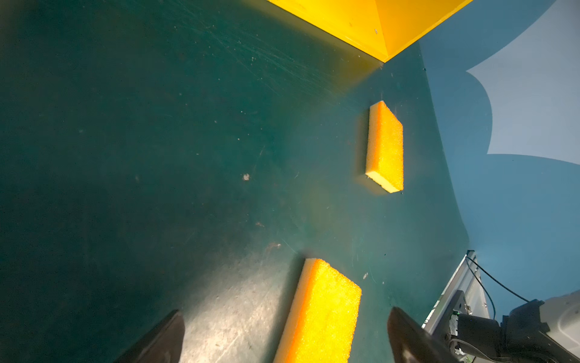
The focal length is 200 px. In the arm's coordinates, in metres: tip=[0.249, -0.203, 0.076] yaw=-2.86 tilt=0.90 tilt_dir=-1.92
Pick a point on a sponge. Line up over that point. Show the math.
Sponge: pixel (321, 323)
Spot straight below the gripper: (227, 290)
Gap right in the image ≈ 0.078 m
Gap up in the image ≈ -0.031 m
Image right, in the arm's axes = (cos(yaw), sin(yaw)) = (cos(-2.86), sin(-2.86)) = (-0.961, -0.278)
Image up, in the arm's axes = (-sin(yaw), cos(yaw)) = (0.278, -0.961)
Move = gap right × image right + gap up × image up = 0.078 × (-0.961, -0.278) + (-0.031) × (0.278, -0.961) = (-0.084, 0.008) m
Goal = tip + move = (0.249, -0.203) + (-0.084, 0.008) = (0.165, -0.195) m
Distance to move = √((-0.084)² + 0.008²) = 0.084 m
Lined up before moving (within 0.02 m)? 0.084 ≥ 0.02, so no
